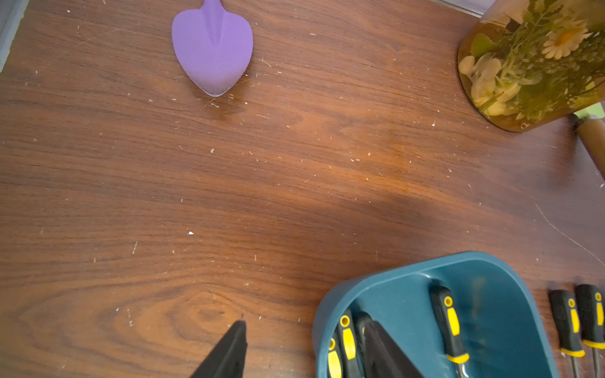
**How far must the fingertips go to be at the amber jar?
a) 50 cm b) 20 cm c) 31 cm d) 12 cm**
c) 31 cm

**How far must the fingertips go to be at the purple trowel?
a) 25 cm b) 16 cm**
a) 25 cm

